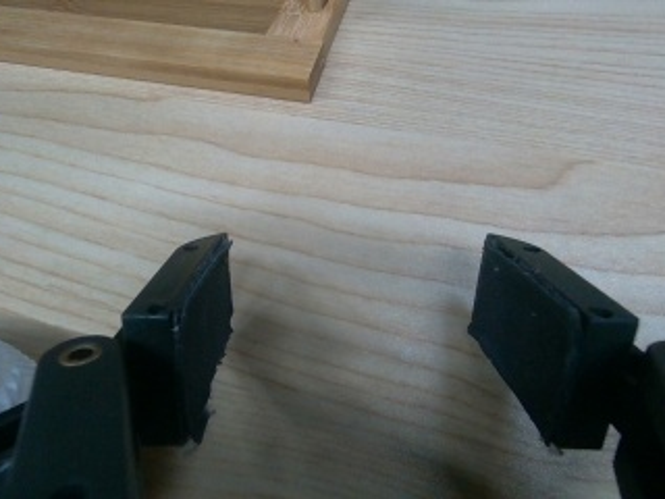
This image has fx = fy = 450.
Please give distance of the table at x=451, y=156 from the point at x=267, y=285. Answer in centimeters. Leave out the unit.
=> 6.7
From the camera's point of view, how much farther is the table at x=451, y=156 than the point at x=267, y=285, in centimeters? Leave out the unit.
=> 2.1
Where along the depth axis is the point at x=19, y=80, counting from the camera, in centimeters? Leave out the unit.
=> 16.1
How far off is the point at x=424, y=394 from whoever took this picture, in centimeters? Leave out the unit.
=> 10.1
